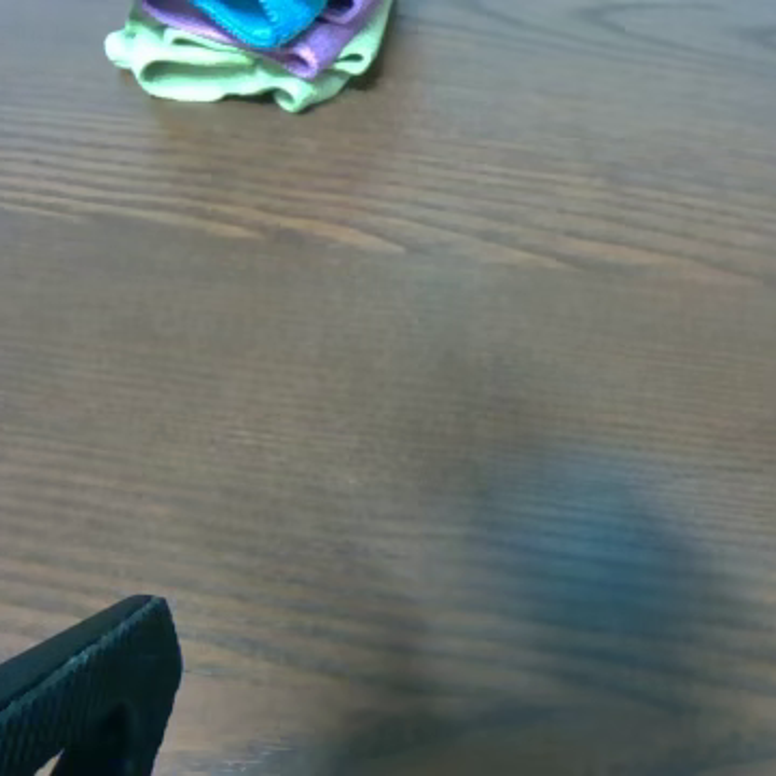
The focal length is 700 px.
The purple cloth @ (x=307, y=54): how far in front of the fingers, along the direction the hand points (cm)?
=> 30.1 centimeters
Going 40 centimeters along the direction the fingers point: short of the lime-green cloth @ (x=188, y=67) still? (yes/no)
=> no
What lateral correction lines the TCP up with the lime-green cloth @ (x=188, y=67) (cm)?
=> 15.2 centimeters left
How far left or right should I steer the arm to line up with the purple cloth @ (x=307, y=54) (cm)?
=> 8.9 centimeters left
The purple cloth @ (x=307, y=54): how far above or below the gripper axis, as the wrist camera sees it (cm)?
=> 6.9 centimeters up
